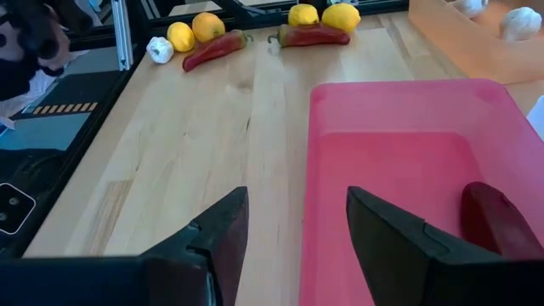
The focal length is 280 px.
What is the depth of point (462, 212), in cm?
25.0
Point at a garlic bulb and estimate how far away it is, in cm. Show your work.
Position in the image: (158, 49)
Edge pixels: (150, 40), (169, 60)
Apparent size = √((169 − 150)² + (60 − 40)²) = 28 px
Physical size ≈ 4.7 cm
Depth = focal length × physical size ÷ apparent size = 280 × 4.7 ÷ 28 = 47.0 cm
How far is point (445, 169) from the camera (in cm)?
28.8
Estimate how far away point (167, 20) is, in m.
0.600
